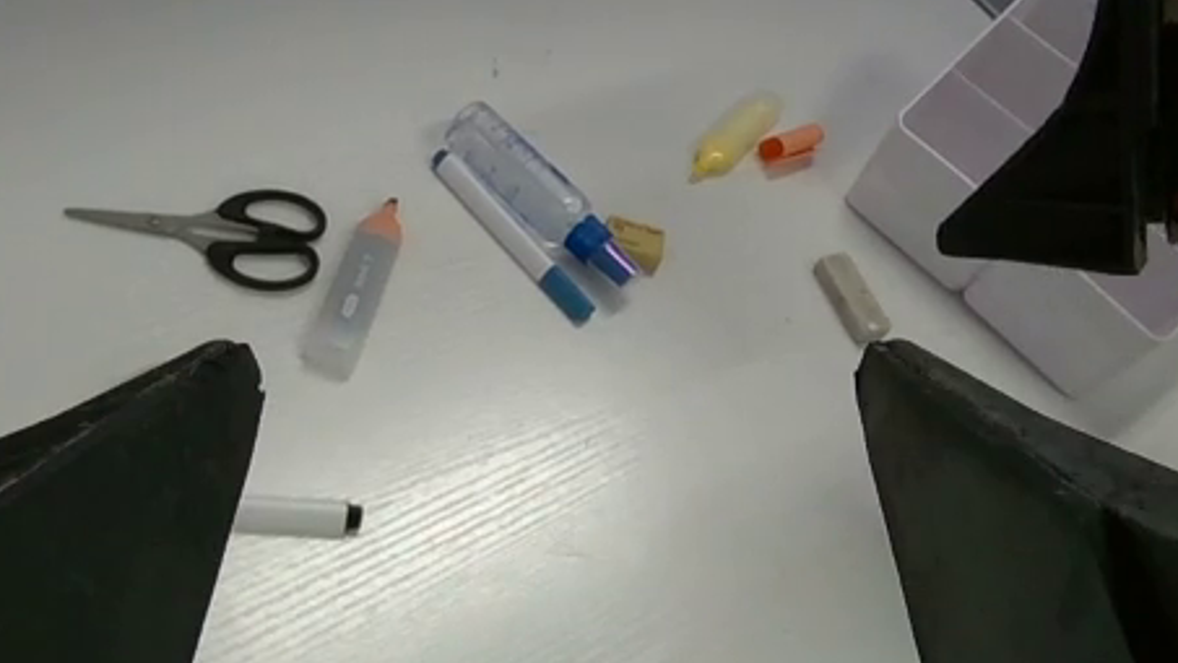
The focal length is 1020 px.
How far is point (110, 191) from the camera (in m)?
0.47
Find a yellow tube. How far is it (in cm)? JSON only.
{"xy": [739, 128], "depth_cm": 62.9}
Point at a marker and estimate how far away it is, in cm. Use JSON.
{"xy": [492, 214], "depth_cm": 53.3}
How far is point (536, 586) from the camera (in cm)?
42.3
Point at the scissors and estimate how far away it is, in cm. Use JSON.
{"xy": [227, 235], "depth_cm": 47.9}
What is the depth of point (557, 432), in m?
0.47
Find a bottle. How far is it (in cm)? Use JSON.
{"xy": [497, 154], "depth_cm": 53.7}
